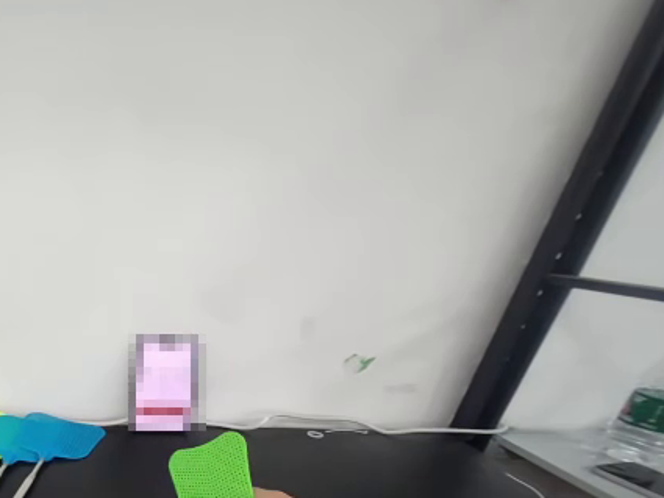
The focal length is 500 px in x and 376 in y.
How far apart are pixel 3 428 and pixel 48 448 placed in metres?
0.073

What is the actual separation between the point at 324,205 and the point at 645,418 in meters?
0.533

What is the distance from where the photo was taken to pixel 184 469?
1.410 ft

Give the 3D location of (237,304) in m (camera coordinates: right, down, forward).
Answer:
(-0.107, 0.085, 0.655)

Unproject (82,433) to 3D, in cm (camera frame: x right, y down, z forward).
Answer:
(-27.1, 28.3, 51.0)

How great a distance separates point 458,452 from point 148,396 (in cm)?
44.8

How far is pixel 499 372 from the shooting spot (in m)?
0.801

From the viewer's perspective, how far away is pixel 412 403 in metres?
0.777

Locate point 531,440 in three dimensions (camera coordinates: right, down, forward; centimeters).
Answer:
(27.1, 36.3, 84.3)

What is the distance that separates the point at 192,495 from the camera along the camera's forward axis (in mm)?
405

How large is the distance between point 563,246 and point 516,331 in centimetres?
14.1

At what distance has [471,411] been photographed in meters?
0.810

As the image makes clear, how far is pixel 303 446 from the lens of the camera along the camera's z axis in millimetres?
675

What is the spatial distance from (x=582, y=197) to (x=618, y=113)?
0.107 m

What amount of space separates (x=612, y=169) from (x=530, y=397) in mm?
486

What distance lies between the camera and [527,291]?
0.790 meters

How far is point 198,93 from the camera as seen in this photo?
0.587m

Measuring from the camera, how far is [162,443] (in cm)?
56.4
